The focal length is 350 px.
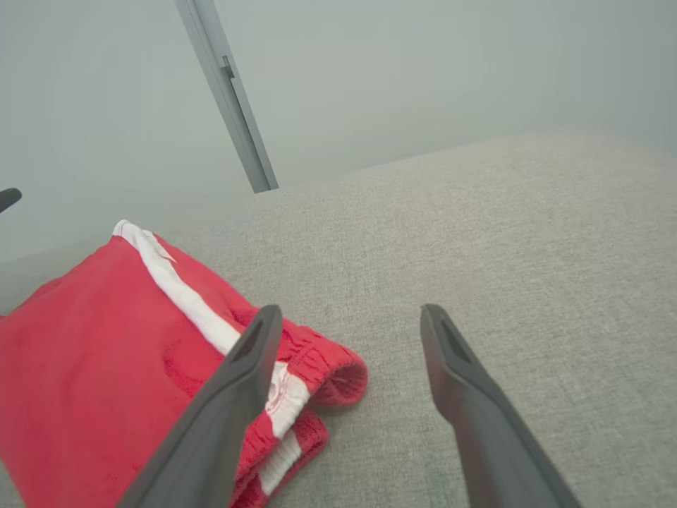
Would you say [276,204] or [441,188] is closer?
[441,188]

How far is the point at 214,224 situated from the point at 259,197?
70 millimetres

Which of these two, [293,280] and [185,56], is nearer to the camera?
[293,280]

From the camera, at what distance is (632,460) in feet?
0.39

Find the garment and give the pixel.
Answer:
(91, 353)

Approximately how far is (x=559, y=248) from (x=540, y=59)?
553 mm

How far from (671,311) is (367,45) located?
59.8cm

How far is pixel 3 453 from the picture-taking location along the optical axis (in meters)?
0.16

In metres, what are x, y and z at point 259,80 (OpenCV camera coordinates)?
(-0.142, -0.309, 0.646)

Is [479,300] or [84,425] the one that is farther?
[479,300]

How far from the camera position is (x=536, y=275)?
0.21 m

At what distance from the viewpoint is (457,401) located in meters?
0.07

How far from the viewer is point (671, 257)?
7.76 inches

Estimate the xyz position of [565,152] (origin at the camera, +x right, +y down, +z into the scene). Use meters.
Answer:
(0.226, -0.101, 0.347)

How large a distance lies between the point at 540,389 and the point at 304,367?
10.7 cm

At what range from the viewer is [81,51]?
2.065 feet

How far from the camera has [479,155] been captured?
38.4cm

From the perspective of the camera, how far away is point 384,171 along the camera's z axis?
1.325 feet
